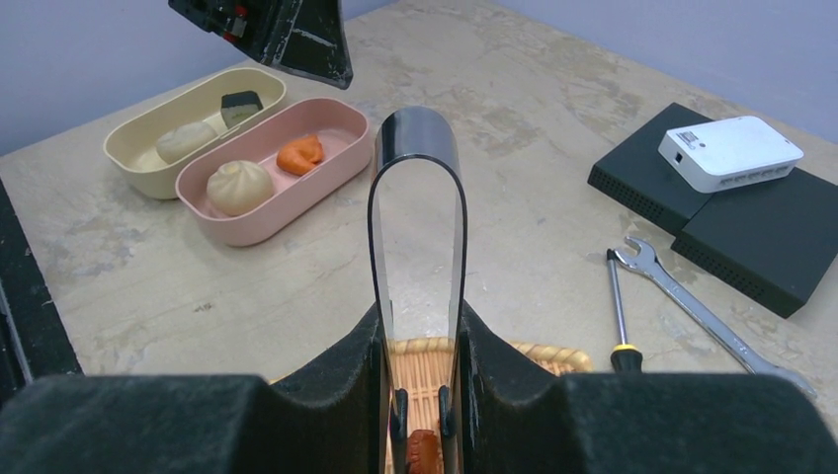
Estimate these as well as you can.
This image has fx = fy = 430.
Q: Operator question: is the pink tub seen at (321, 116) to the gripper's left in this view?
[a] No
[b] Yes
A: [b]
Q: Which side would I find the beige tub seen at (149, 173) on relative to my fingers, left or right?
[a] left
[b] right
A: [a]
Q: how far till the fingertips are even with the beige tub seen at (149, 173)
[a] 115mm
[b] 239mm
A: [b]
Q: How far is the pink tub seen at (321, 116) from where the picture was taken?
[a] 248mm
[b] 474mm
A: [b]
